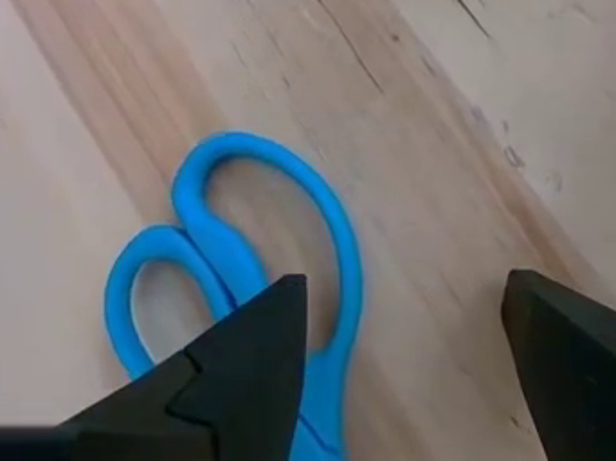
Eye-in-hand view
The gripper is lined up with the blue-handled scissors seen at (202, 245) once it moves 3.9 centimeters to the left and 1.3 centimeters up.
